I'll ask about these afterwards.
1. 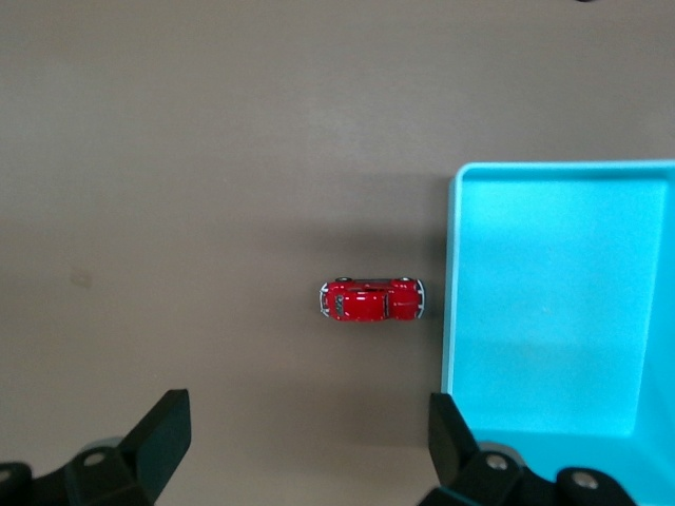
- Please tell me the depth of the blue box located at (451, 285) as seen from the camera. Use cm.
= 36.9
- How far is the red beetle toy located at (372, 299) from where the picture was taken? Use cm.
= 43.0
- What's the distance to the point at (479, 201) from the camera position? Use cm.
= 43.7
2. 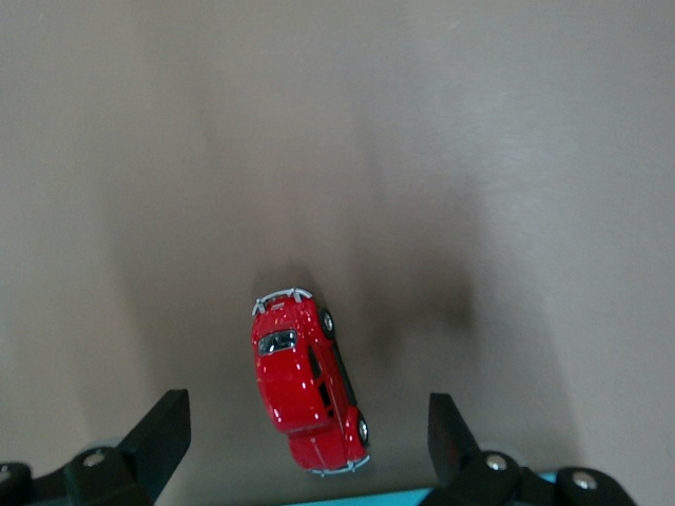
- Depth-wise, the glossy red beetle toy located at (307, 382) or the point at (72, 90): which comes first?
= glossy red beetle toy located at (307, 382)
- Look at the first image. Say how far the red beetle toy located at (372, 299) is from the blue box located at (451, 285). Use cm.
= 9.2
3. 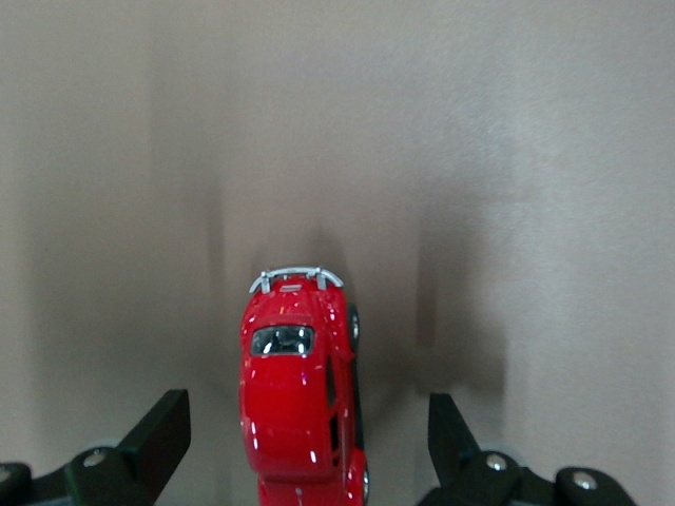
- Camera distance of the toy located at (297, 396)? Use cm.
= 13.2
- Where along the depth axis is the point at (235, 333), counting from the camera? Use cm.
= 18.2
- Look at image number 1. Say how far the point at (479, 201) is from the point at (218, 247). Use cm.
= 29.8
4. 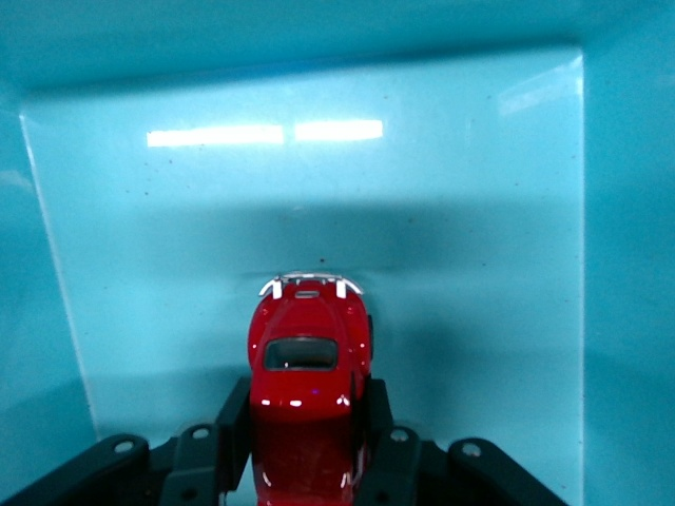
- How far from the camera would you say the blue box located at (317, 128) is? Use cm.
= 16.2
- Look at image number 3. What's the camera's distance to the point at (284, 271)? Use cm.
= 16.2
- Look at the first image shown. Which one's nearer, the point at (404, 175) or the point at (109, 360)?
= point at (404, 175)
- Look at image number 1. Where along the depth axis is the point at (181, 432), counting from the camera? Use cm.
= 14.3
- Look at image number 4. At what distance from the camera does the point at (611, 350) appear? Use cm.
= 16.3
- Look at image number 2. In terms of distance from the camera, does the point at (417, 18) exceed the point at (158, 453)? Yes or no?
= yes
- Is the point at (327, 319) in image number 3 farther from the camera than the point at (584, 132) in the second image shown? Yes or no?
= no
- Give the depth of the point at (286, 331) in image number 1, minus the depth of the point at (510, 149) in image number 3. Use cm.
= 33.6
